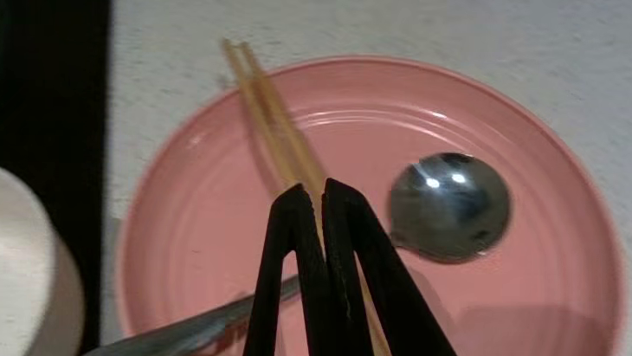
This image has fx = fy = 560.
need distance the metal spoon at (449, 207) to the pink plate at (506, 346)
Approximately 6.2 cm
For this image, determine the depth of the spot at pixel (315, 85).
Approximately 29.0 cm
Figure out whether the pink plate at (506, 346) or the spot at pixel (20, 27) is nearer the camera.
The pink plate at (506, 346)
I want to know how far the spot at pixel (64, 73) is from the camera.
Approximately 31.8 cm
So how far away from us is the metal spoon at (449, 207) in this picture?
Approximately 24.8 cm
